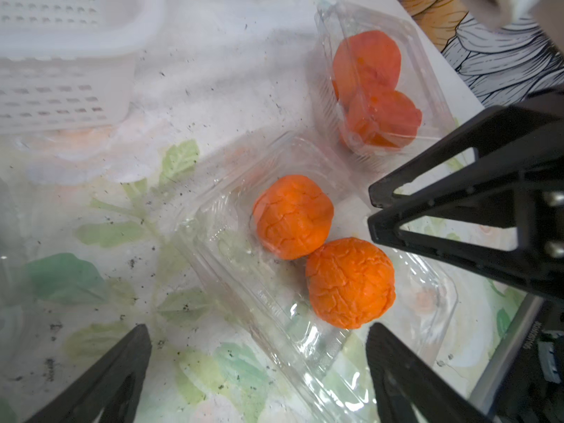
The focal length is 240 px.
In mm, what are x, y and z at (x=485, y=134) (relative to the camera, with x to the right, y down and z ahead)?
(114, -41, 144)

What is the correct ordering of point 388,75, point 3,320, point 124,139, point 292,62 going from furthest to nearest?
point 292,62
point 388,75
point 124,139
point 3,320

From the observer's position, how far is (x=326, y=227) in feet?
0.611

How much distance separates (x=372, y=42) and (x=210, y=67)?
0.570 ft

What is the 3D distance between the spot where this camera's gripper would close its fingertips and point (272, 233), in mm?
92

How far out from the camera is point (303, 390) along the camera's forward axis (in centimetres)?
18.5

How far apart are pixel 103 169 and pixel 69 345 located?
0.117 m

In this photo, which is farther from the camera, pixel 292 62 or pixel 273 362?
pixel 292 62

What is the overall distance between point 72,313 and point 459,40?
0.680 meters

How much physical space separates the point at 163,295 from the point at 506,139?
0.765ft

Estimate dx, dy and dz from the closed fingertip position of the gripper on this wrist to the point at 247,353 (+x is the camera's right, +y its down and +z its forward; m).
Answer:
(-0.018, 0.051, 0.082)

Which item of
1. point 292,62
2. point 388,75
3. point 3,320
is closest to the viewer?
point 3,320

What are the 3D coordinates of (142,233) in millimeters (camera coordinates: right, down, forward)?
(-108, 16, 175)

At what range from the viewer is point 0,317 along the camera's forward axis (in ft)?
0.433

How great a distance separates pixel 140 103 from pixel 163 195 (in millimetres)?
87

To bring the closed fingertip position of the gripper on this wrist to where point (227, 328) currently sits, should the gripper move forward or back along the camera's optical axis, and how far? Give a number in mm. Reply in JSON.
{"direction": "forward", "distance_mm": 82}

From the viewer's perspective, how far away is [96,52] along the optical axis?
0.326ft

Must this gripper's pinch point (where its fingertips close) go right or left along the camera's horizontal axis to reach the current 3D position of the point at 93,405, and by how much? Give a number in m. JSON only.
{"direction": "left", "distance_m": 0.043}

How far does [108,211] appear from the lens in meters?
0.170

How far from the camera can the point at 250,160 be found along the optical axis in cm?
22.8

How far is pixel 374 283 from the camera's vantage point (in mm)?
167

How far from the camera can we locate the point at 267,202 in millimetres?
186

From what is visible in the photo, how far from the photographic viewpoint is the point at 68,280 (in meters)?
0.150

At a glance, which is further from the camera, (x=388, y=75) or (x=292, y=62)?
(x=292, y=62)

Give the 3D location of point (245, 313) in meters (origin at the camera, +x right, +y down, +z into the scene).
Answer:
(-0.030, 0.074, 0.186)

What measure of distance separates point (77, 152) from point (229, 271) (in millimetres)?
150
